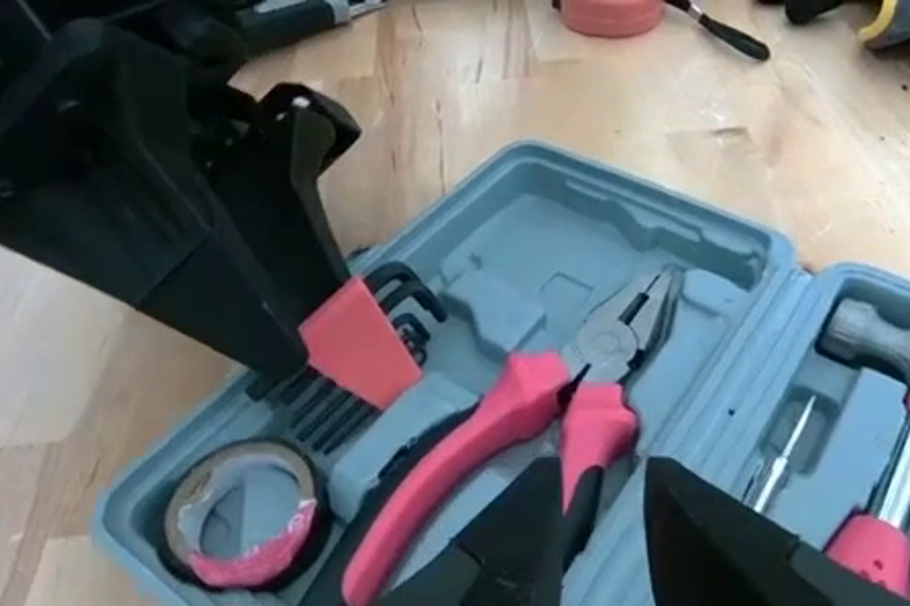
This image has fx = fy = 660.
From which side should air be blown at the tape roll to move it toward the photo's middle, left or right?
Left.

Does the tape roll come after or before the image centre in a left-to-right scan?
Before.

